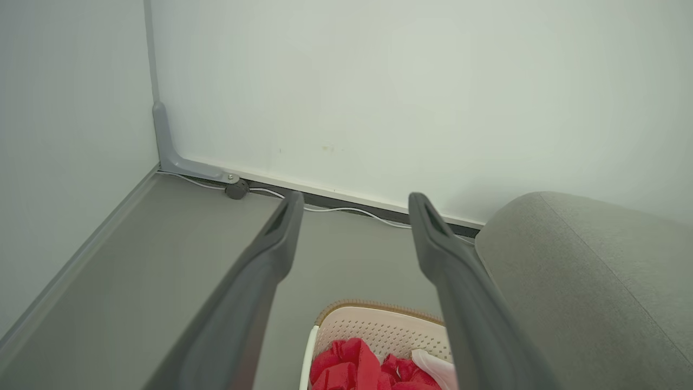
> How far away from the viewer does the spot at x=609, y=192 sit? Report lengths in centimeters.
75.8cm
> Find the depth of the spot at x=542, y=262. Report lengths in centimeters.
51.8cm
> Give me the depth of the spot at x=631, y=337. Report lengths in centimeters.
36.3cm
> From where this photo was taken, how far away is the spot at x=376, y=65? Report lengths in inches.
22.5in
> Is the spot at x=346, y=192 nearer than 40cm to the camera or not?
no
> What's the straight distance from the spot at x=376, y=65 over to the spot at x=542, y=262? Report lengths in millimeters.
529mm
